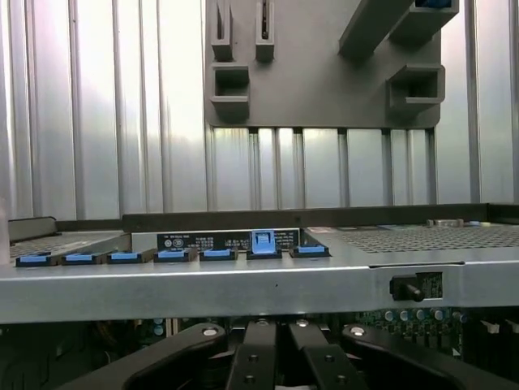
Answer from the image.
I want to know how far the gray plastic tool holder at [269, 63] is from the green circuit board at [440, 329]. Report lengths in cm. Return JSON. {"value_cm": 27.0}
